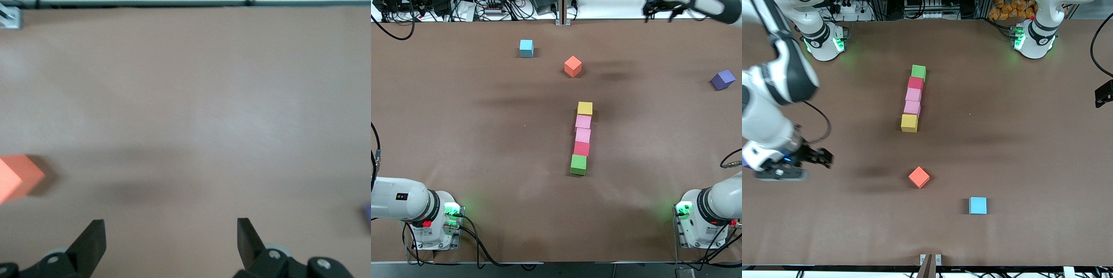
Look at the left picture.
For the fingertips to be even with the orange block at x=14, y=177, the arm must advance 22 cm.
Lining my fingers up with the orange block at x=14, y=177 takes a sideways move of 29 cm to the left.
